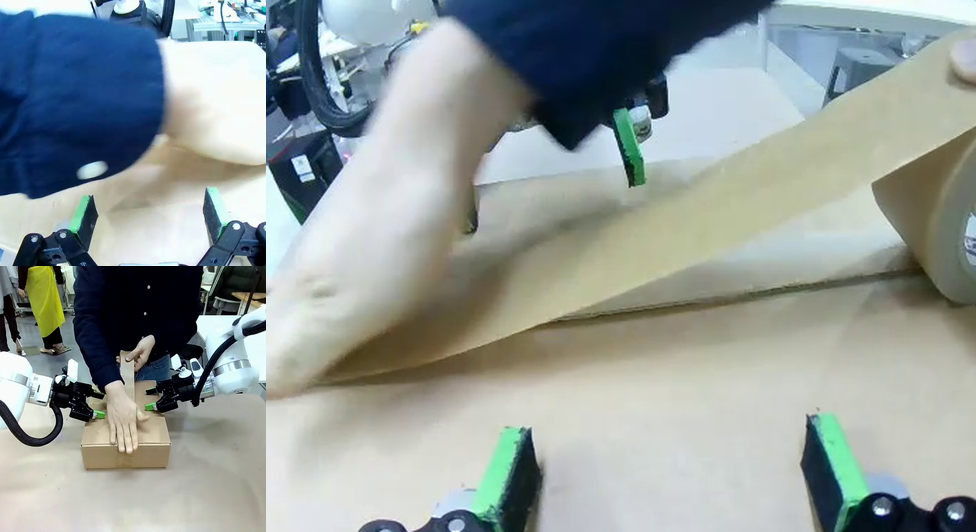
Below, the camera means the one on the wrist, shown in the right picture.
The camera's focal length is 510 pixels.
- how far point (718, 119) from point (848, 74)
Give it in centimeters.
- 188.0 centimeters.
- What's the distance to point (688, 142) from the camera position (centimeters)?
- 53.0 centimeters.
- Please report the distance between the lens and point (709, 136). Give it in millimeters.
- 538 millimeters.
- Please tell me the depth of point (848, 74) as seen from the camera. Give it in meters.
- 2.054 meters.
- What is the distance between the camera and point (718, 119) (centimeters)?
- 57.2 centimeters.
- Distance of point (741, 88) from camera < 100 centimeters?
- Yes.
